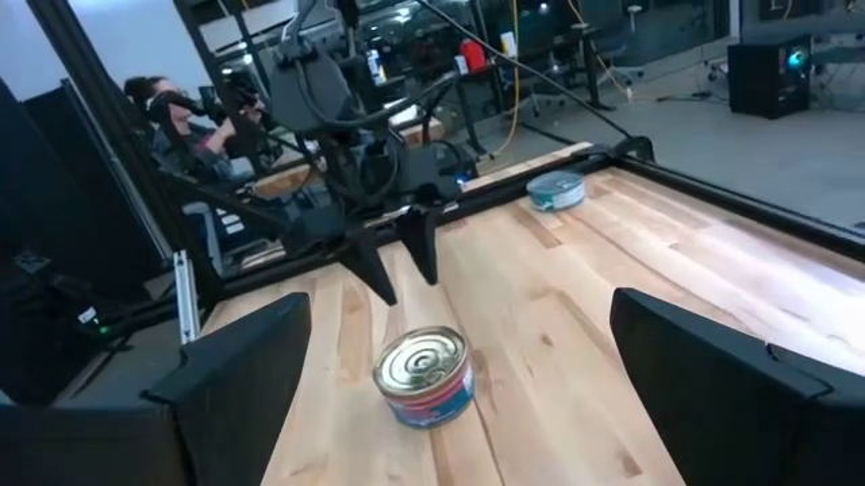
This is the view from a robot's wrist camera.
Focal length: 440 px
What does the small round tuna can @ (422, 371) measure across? 7.3 cm
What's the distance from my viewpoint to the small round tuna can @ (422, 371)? 36.8 cm
